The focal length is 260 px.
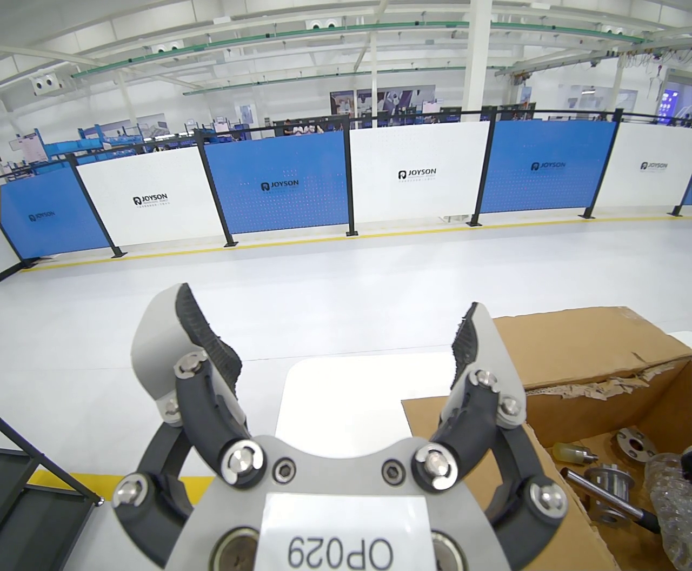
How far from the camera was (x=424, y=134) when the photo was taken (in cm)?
248.8

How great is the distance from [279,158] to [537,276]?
257.1 centimetres

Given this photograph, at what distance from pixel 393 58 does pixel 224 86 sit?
5459 mm

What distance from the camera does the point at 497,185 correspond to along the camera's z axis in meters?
2.774

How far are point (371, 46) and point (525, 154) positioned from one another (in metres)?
7.177

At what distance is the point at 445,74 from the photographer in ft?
26.566

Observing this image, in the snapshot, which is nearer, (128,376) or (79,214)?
(128,376)

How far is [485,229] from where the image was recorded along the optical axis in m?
2.914

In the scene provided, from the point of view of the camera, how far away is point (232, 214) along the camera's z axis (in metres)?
2.829

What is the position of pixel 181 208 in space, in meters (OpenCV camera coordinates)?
(-1.676, -0.917, 2.759)

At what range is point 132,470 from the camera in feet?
3.347

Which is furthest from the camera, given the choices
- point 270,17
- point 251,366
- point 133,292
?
point 270,17

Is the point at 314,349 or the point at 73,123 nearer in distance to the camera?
the point at 314,349

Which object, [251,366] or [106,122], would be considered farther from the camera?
[106,122]

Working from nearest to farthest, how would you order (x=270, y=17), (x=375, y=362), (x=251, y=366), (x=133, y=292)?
1. (x=375, y=362)
2. (x=251, y=366)
3. (x=133, y=292)
4. (x=270, y=17)

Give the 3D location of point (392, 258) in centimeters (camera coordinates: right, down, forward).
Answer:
(53.5, -32.2, 242.8)

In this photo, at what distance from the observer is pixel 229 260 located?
2.592m

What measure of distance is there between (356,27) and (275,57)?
280.0 cm

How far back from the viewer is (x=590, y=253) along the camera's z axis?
7.638 feet

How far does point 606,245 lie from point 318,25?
851.3 centimetres

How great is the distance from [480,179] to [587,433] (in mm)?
3011

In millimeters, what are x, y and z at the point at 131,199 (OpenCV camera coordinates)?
(-2204, -1006, 2677)

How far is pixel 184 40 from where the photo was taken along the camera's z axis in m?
6.866
